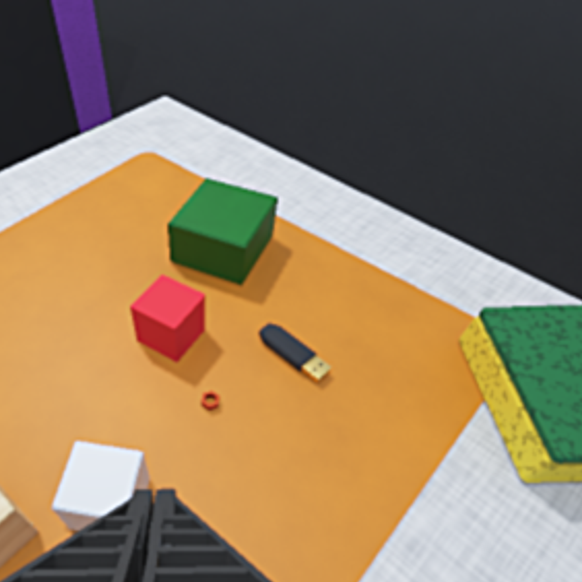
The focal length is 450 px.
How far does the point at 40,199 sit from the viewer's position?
0.36 meters

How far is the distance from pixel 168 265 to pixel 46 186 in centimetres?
14.7

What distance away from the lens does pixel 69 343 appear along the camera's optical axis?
0.26 meters

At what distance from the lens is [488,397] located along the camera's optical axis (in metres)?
0.27

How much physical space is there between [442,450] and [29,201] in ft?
1.15

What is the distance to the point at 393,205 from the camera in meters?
1.83

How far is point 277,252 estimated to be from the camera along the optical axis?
1.126 ft

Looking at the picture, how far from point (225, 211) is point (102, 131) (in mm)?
213

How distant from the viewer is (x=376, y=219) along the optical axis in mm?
387

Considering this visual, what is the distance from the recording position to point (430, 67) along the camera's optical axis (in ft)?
8.89

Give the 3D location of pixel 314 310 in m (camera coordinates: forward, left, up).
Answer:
(0.307, -0.013, -0.015)

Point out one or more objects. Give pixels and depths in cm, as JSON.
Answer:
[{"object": "cube", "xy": [170, 316], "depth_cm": 24.4}, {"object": "sponge", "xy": [568, 397], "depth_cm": 24.6}, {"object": "block", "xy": [98, 481], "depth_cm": 16.9}, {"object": "USB stick", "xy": [294, 351], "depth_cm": 26.8}]

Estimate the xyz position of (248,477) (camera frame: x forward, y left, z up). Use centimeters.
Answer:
(21.5, 2.1, -9.5)

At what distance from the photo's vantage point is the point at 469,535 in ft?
0.71
